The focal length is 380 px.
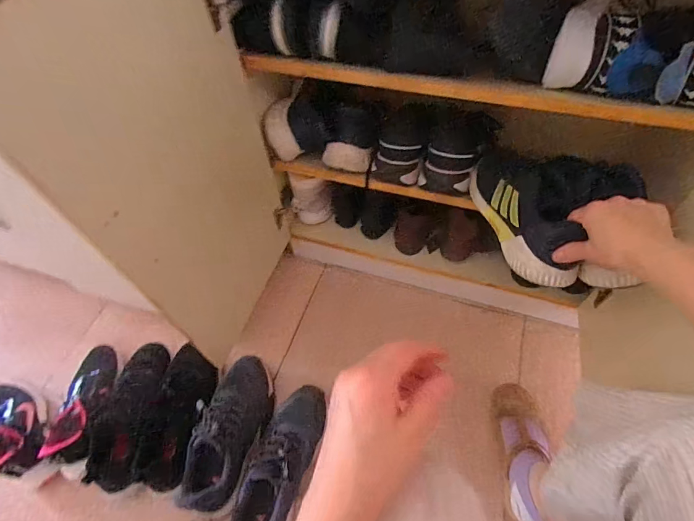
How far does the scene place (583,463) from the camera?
41.8 centimetres

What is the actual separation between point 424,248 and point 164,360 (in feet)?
2.111

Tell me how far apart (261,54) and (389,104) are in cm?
22.4

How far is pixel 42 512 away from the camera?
702mm

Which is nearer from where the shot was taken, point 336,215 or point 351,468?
point 351,468

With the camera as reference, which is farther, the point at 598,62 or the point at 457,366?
the point at 457,366

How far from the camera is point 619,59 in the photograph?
459 millimetres

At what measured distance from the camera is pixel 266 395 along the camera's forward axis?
0.788 meters

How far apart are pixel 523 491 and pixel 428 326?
1.231 ft

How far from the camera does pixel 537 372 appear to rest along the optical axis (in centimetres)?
81.0

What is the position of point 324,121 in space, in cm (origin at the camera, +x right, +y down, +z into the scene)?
(-4.2, -26.0, 71.7)

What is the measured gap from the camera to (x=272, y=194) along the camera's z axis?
2.681 feet

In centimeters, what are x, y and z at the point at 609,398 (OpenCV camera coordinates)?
(31.5, 16.7, 44.9)

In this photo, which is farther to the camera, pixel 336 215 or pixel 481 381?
pixel 336 215

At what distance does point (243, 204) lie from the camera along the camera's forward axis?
74.0 centimetres

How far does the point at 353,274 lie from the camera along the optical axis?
39.62 inches

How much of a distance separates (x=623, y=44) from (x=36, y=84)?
64.6 cm

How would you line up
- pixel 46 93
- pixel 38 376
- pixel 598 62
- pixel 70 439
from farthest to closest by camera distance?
1. pixel 38 376
2. pixel 70 439
3. pixel 598 62
4. pixel 46 93

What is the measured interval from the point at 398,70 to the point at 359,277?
547 mm

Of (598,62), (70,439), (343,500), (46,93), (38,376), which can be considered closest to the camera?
(343,500)

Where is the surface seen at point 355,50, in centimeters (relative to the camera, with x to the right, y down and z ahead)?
(1.3, -30.4, 55.8)

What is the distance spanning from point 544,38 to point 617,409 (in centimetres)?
47.2

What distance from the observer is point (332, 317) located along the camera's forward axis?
0.944m
